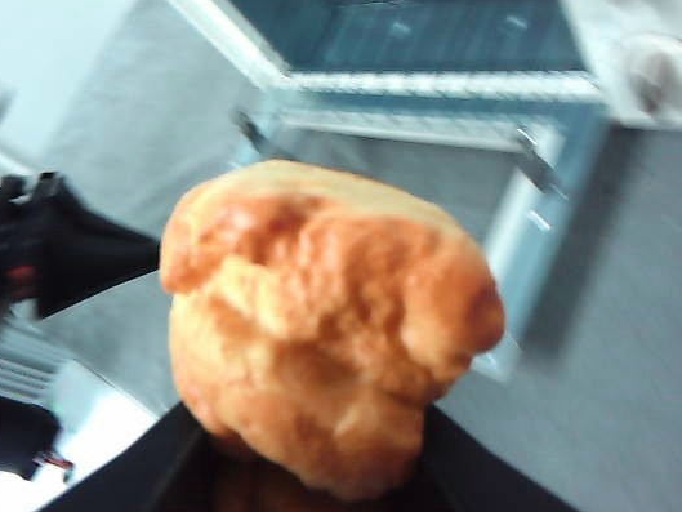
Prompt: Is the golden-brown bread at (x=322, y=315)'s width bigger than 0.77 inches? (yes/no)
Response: yes

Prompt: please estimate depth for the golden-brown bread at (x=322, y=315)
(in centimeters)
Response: around 7.7 centimeters

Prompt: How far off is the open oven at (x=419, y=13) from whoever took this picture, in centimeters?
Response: around 47.9 centimeters

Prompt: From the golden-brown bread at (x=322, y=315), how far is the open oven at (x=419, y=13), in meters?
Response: around 0.459 meters

